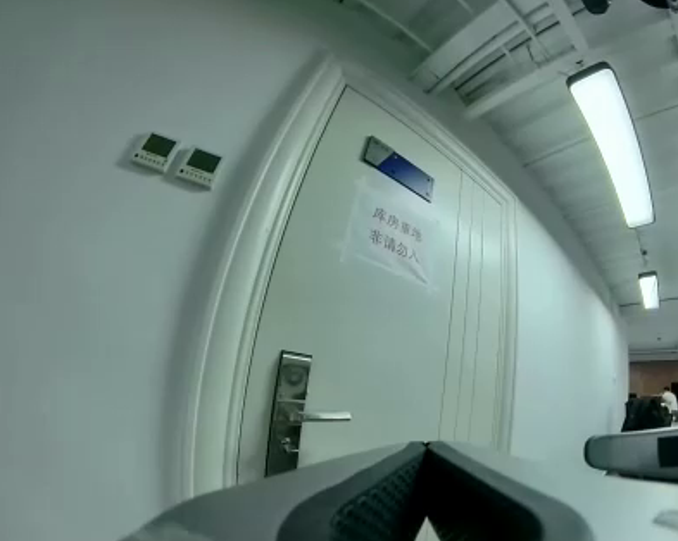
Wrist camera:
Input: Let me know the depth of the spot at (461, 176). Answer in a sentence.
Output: It's 99.3 centimeters away.
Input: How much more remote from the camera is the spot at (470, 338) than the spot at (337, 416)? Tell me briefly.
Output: Around 23.0 centimeters deeper.
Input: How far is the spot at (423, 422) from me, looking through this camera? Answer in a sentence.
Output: Its depth is about 66.4 centimeters.
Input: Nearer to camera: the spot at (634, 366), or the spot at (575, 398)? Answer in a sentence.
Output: The spot at (575, 398) is in front.
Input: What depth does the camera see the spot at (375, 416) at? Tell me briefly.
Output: Roughly 61.8 centimeters.
